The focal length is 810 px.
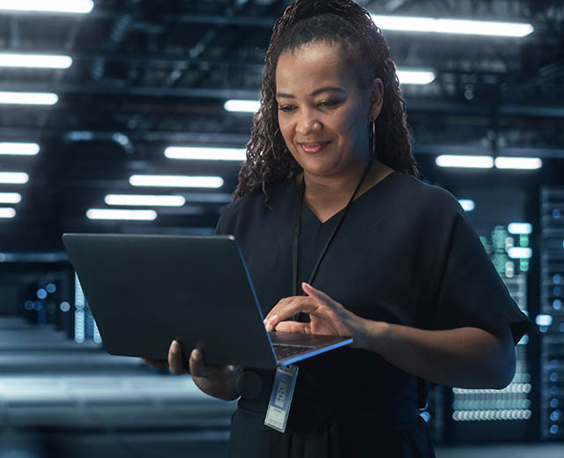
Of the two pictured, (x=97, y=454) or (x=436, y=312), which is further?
(x=97, y=454)

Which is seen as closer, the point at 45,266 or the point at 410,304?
the point at 410,304

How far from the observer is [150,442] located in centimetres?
858

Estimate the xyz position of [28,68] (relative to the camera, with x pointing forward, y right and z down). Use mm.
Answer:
(15141, -4729, -3002)

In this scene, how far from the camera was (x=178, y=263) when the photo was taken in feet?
3.86

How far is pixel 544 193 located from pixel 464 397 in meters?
2.18

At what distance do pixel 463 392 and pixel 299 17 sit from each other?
690cm

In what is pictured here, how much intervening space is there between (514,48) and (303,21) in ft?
41.6

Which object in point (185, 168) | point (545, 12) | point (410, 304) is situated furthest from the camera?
point (185, 168)

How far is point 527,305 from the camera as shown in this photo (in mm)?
8008

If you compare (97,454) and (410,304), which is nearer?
(410,304)

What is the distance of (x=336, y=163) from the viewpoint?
4.70ft

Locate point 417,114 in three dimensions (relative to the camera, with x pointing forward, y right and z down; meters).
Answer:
(14.05, 2.34, -1.98)

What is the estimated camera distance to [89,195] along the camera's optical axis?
21.0 meters

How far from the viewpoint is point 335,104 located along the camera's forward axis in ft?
4.58

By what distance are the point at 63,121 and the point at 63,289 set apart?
1916cm

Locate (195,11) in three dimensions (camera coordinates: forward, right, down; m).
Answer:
(9.52, -1.02, -2.55)

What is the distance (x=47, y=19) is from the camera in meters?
12.9

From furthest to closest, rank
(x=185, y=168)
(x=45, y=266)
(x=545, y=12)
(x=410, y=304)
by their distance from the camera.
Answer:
(x=45, y=266) > (x=185, y=168) > (x=545, y=12) > (x=410, y=304)

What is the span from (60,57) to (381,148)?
6.17m

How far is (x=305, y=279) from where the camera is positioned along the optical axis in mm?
1450

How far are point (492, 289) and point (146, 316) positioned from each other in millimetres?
581

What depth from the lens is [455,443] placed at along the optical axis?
26.2 ft
